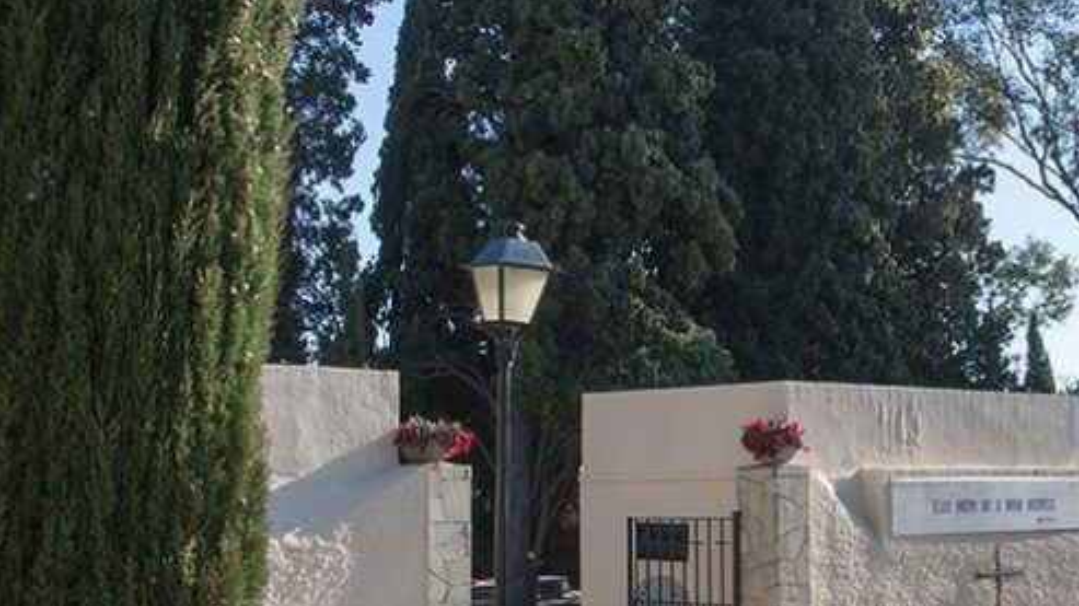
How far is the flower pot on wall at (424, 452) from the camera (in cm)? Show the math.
Opposite edges: (397, 456), (447, 452)
True size ≈ 35.6 cm
Size in the image = √((447 - 397)² + (456 - 452)²) = 50 px
Focal length ≈ 1920 px
Distance from the camera = focal length × true size / size in the image = 1920 × 35.6 / 50 = 1367.0 cm
